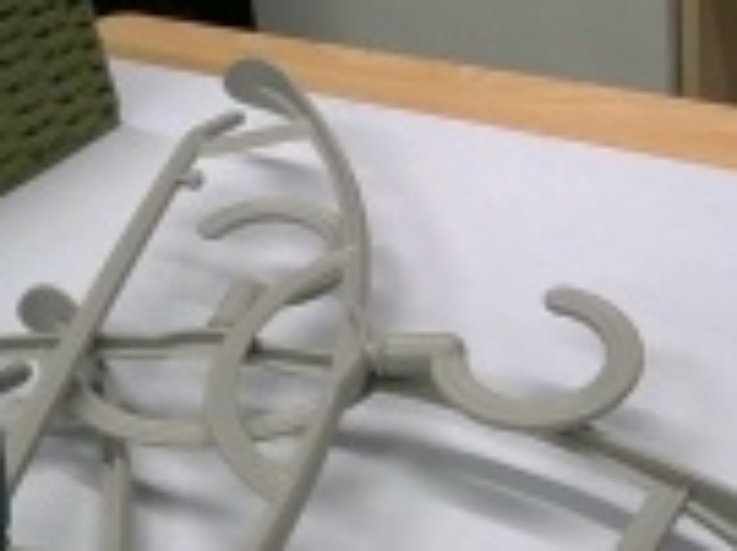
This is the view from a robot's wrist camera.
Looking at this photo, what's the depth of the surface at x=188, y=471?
39 centimetres.

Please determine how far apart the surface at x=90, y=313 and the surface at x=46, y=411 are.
4 centimetres.

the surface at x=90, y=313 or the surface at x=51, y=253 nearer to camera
The surface at x=90, y=313.

